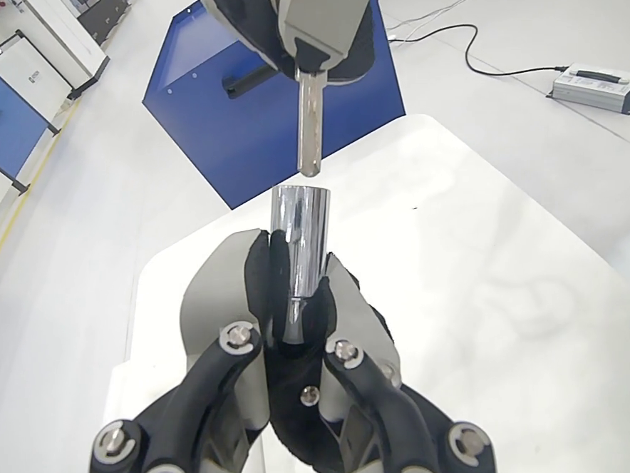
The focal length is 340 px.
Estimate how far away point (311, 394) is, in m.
0.11
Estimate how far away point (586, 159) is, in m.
1.07
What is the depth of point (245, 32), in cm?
9.6
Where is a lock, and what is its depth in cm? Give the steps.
Pixel: (298, 240)
Opposite edges: (291, 342), (301, 186)
Apparent span = √((301 - 291)² + (342 - 186)²) = 156 px
True span ≈ 5.0 cm
Distance from the camera = focal length × true span / apparent span = 340 × 5.0 / 156 = 10.9 cm
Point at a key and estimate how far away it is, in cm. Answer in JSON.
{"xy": [309, 125], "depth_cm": 11.0}
